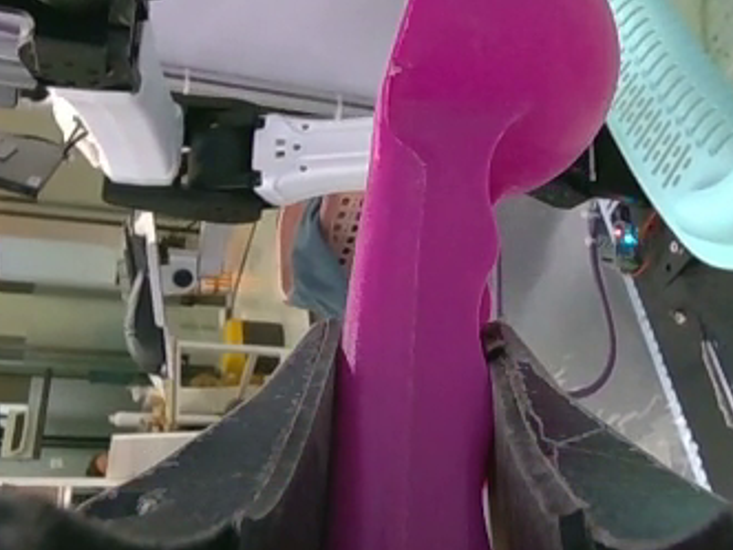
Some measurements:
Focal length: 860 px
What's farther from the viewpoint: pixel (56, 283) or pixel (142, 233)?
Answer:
Pixel (56, 283) is farther.
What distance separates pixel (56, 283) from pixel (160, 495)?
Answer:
~214.0 inches
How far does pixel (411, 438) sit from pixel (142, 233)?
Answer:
31.7 inches
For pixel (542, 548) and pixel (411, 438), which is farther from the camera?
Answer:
It's pixel (411, 438).
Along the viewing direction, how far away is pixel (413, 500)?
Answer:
4.2 inches.
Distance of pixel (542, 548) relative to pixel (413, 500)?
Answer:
Somewhere around 1.3 inches.
